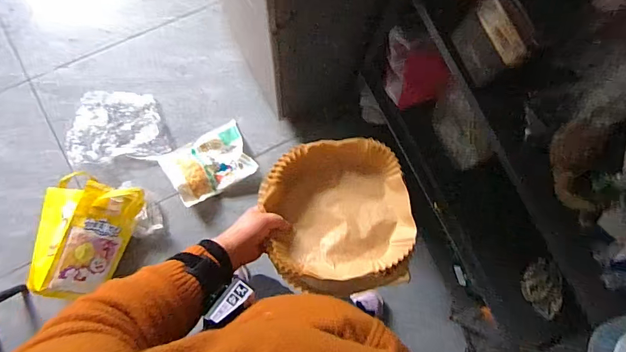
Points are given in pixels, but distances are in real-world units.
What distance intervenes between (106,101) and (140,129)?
0.168m

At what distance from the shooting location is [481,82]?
672 mm

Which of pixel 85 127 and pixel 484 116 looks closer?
pixel 484 116

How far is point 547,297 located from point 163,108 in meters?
1.347

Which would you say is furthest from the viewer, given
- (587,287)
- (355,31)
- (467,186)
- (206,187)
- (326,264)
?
(206,187)

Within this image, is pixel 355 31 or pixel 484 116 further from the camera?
pixel 355 31

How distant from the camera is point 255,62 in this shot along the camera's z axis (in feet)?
4.570

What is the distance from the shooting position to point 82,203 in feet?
4.044

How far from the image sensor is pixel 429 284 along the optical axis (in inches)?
54.51

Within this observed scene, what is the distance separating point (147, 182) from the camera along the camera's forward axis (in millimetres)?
1365

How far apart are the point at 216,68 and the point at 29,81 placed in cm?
65.6

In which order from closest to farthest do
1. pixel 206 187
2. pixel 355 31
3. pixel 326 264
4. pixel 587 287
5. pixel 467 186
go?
pixel 326 264
pixel 587 287
pixel 467 186
pixel 355 31
pixel 206 187

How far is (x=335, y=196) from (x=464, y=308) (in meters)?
0.927

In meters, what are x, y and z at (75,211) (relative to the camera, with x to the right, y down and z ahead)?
(-0.738, 0.113, 1.222)

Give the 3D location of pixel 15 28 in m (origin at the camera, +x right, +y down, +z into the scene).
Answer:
(-1.071, -0.527, 1.460)

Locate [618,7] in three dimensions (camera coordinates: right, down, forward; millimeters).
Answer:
(407, -224, 511)

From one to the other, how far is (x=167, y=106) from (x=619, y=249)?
1372mm

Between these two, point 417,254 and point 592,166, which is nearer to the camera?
point 592,166

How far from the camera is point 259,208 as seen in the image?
594 millimetres

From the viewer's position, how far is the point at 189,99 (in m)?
1.462

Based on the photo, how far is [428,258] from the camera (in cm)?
135.1

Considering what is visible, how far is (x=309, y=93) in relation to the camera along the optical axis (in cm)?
134.7

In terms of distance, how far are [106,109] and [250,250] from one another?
1.136 metres
